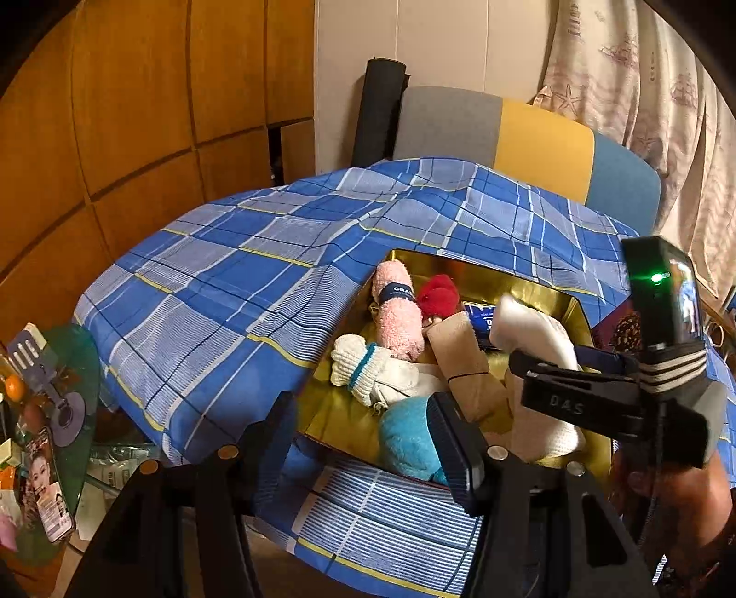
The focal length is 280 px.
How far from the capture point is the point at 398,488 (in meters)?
0.20

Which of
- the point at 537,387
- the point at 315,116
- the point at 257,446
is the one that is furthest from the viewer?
the point at 315,116

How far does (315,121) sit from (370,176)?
839 mm

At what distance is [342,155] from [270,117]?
1.572ft

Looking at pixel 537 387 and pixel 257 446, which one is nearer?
pixel 257 446

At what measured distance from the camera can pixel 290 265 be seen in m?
0.43

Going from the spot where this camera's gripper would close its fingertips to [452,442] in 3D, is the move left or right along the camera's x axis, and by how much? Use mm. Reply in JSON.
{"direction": "right", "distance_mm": 30}

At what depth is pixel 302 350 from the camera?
11.95 inches

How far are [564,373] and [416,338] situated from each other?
5.86 inches

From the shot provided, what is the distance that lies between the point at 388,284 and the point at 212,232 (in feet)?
1.46

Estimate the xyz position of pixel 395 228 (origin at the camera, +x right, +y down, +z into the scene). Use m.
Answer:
(0.063, -0.175, 0.512)

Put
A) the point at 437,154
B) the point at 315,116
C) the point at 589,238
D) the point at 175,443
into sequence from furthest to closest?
the point at 315,116 → the point at 437,154 → the point at 589,238 → the point at 175,443

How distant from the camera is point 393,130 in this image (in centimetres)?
95.7

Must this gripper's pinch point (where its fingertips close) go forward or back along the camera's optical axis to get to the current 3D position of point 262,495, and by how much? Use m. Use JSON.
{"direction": "back", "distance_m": 0.064}

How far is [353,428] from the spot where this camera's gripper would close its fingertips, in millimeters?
125

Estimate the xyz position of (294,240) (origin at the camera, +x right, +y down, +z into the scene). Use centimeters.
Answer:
(-12.0, -14.5, 48.4)

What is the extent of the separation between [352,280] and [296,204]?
34.1 centimetres

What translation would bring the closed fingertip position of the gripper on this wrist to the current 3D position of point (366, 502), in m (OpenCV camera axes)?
(0.004, 0.109, 0.061)

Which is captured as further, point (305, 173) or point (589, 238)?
point (305, 173)

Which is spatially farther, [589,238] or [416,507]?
[589,238]

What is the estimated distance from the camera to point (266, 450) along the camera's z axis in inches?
3.02

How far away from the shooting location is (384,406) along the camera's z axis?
234mm

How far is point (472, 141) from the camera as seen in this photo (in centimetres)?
80.7

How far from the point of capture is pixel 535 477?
62 millimetres

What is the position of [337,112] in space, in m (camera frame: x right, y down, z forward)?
(-0.118, -1.040, 1.124)

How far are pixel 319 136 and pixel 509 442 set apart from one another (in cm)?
153.9

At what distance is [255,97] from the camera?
0.77 meters
